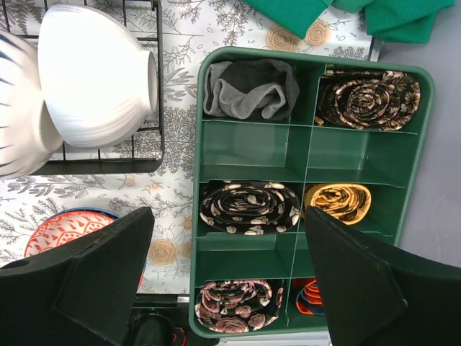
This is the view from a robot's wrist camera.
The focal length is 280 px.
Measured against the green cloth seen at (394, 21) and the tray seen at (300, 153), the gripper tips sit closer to the tray.
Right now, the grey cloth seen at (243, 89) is 0.180 m from the gripper tips.
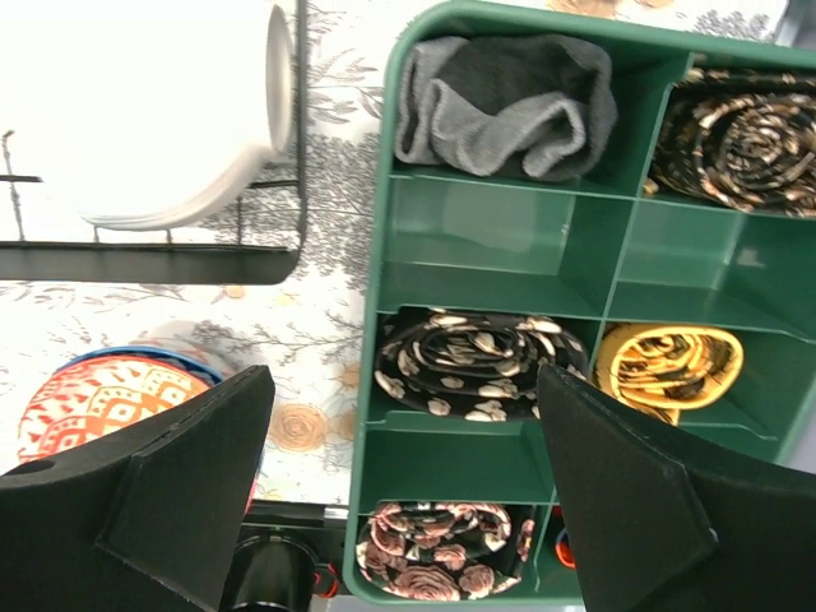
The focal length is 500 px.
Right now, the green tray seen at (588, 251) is 0.162 m from the gripper tips.
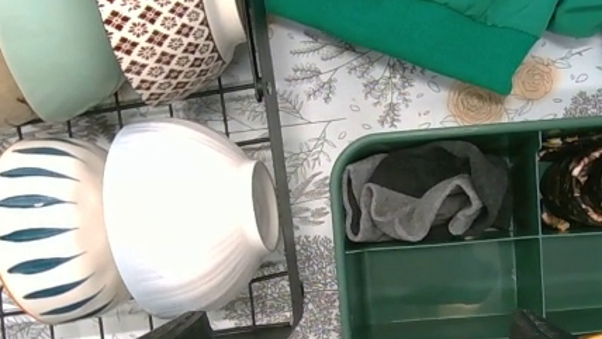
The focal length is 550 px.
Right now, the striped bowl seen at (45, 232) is 0.209 m from the gripper tips.
